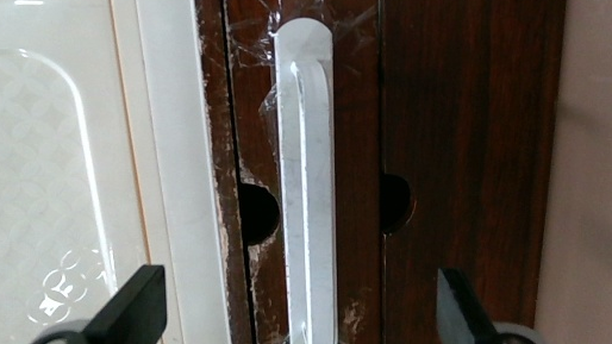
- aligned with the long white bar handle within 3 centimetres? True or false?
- False.
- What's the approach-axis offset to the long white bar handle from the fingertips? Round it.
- The forward distance from the fingertips along the tool axis to the long white bar handle is 9 centimetres.
